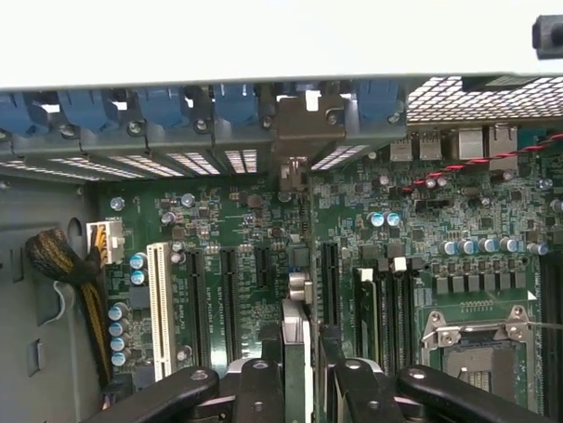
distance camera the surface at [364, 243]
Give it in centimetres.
22.6 cm.
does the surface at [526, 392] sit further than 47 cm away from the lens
No.
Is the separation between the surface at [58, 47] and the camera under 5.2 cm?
No.
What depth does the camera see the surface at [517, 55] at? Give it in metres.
The camera is 0.078 m from the surface at [517, 55].
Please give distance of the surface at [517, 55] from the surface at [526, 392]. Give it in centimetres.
About 24.2 cm apart.
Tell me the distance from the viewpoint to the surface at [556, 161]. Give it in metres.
Somewhere near 0.235 m.
